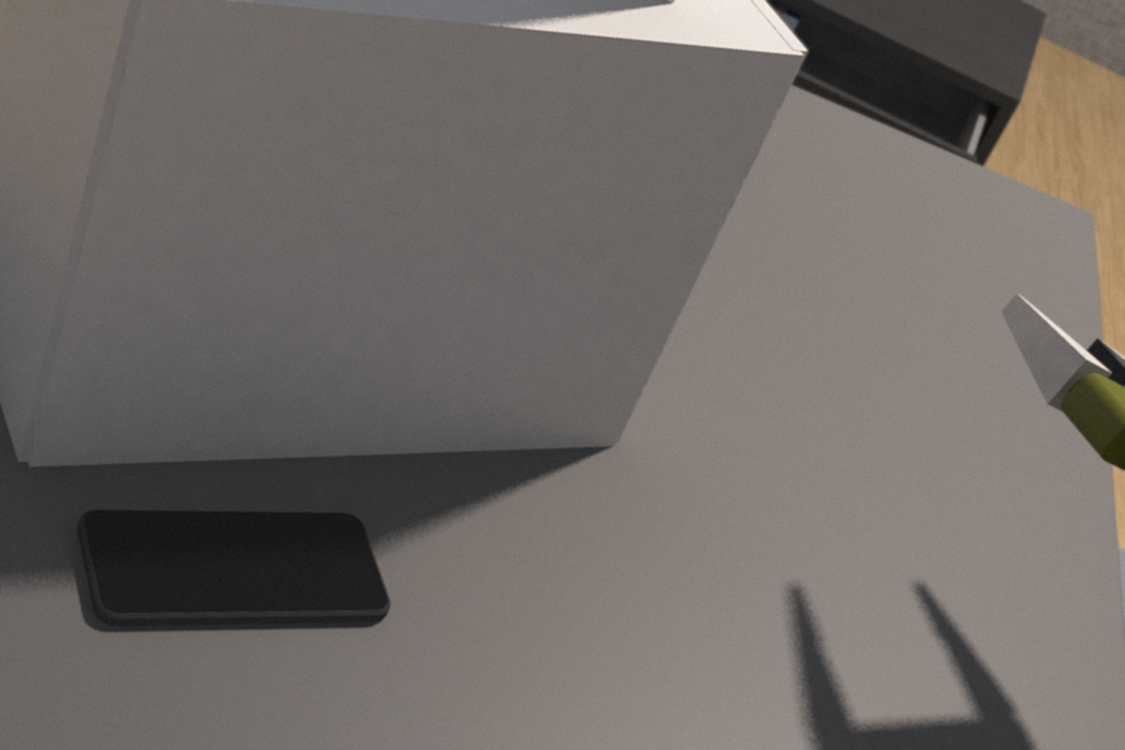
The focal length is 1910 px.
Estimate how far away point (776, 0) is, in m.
2.49
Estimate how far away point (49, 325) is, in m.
0.89
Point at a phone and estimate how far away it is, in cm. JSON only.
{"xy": [229, 567], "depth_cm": 91.6}
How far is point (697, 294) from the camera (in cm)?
126.6
